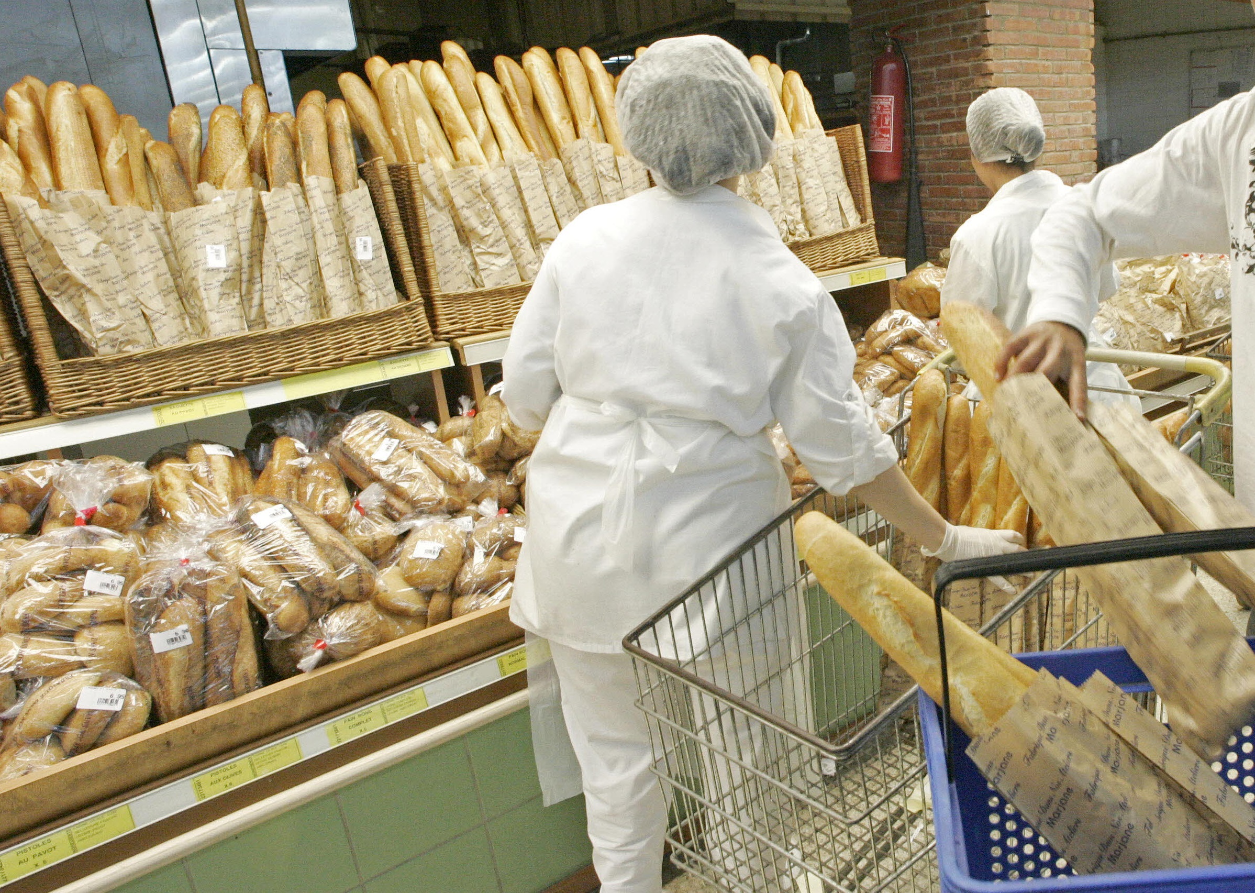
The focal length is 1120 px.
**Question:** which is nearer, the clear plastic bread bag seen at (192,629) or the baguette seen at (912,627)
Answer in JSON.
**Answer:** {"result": "baguette"}

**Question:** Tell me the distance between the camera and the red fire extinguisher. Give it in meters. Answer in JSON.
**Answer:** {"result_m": 4.33}

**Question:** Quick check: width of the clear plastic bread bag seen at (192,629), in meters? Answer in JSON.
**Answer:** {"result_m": 0.19}

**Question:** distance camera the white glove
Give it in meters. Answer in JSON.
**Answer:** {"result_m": 1.57}

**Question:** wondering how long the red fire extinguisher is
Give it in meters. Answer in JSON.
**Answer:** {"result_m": 0.58}

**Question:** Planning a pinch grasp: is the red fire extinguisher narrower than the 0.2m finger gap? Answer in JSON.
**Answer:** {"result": true}

